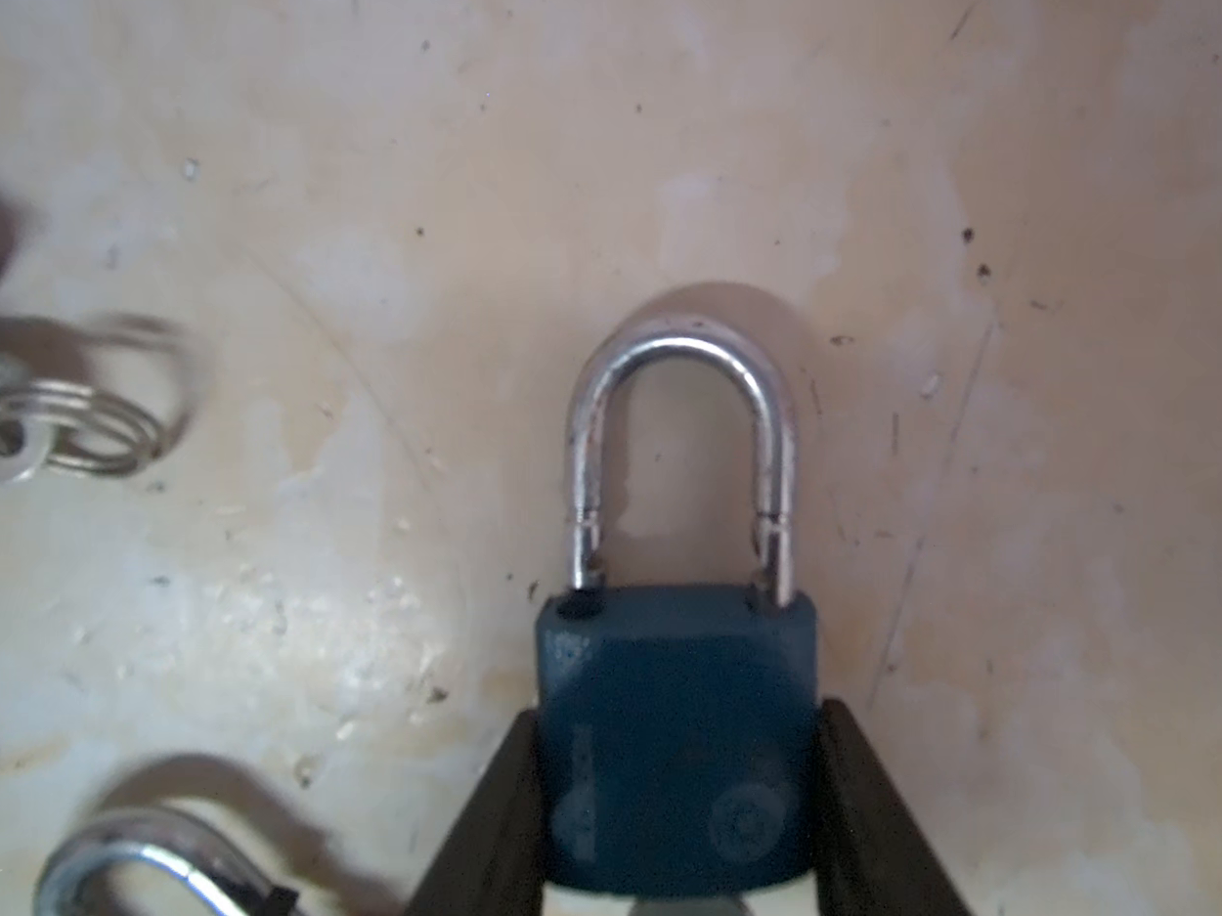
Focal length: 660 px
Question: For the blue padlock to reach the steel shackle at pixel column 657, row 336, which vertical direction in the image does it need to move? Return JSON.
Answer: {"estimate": "up"}

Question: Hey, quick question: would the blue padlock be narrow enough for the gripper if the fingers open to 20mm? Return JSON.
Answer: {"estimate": false}

